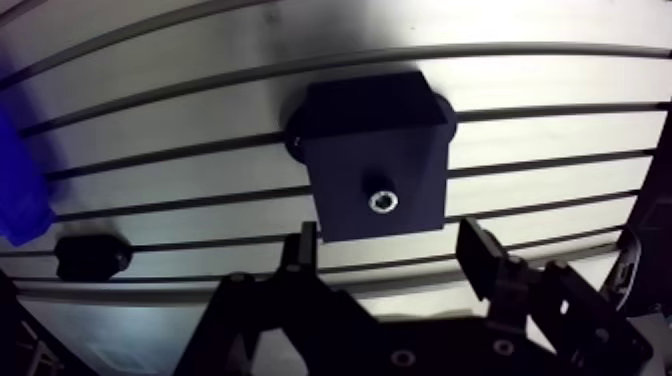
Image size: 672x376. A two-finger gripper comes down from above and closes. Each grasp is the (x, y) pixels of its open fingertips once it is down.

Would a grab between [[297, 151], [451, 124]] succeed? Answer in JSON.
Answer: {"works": true}

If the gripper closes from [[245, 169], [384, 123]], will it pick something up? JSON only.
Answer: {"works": false, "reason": "finger_hits_object"}

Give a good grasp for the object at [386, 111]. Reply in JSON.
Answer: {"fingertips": [[301, 174], [451, 157]]}

